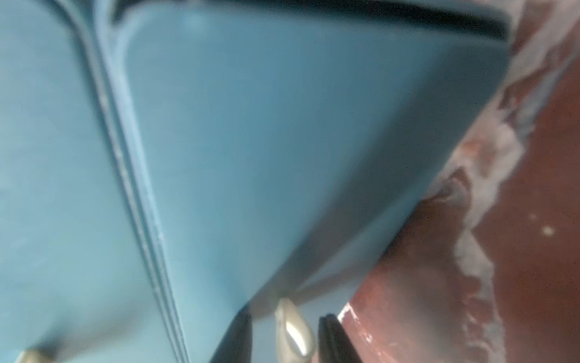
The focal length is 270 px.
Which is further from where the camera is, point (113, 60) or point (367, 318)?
point (367, 318)

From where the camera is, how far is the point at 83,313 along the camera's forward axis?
68mm

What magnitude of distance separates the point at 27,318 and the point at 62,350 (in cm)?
2.1

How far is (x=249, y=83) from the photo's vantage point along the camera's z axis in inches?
1.64

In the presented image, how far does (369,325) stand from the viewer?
0.395ft

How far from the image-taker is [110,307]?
7.0 centimetres

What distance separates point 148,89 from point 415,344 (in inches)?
4.24

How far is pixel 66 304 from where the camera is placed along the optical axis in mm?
64

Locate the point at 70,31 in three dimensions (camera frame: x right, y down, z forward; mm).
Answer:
(-28, -18, 33)

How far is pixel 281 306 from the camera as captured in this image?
93 millimetres

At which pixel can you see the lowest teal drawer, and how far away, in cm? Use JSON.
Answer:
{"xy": [280, 147], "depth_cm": 5.2}

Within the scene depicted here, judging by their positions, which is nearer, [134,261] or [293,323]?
[134,261]

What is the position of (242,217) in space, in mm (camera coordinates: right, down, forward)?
(-11, 8, 62)

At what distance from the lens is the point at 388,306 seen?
4.21 inches

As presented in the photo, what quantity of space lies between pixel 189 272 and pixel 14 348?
50 millimetres

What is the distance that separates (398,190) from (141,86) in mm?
67

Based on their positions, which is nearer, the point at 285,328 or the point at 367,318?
the point at 285,328

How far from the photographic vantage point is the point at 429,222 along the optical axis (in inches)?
3.33
